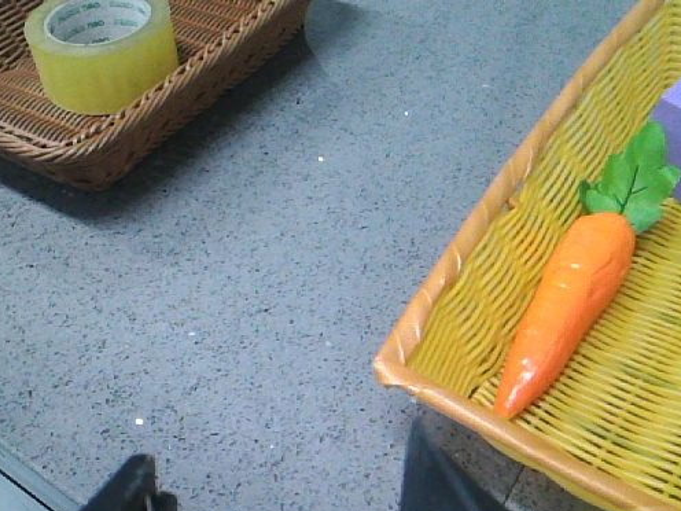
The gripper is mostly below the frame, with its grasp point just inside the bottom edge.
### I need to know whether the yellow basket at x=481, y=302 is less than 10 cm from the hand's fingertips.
No.

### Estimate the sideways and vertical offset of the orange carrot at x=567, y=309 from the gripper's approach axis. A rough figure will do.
In the gripper frame, pointing the fingers straight at the orange carrot at x=567, y=309 calls for a shift of 15 cm to the right and 5 cm down.

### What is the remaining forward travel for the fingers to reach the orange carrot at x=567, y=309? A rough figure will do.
Roughly 23 cm.

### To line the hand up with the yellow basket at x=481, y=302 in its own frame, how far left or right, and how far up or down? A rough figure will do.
It's 10 cm to the right and 4 cm down in the gripper's frame.

